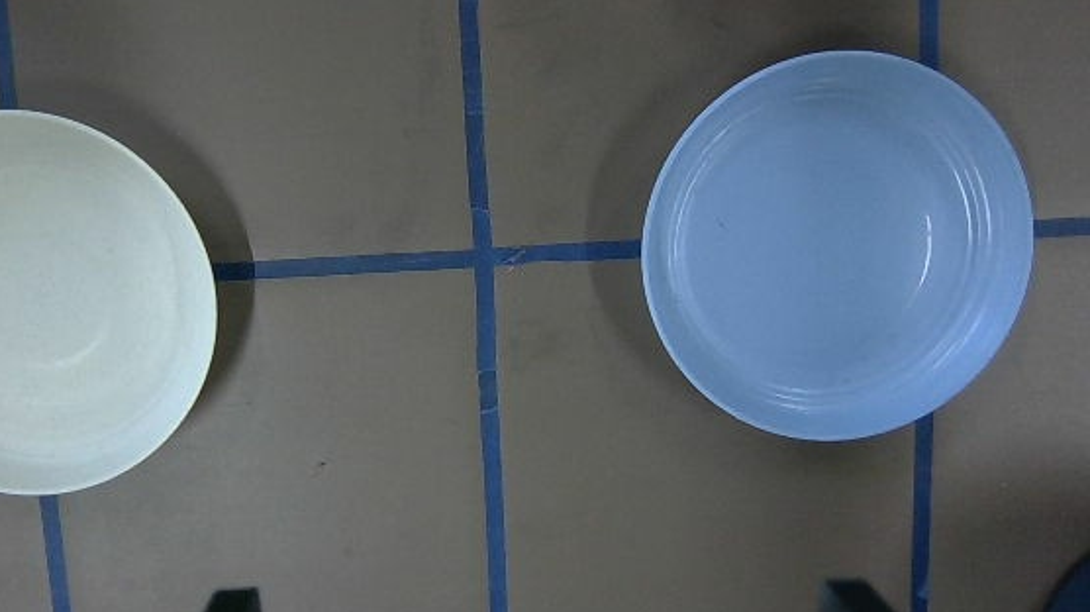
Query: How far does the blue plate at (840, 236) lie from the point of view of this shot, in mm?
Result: around 485 mm
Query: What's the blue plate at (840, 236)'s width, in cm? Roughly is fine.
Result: around 20 cm
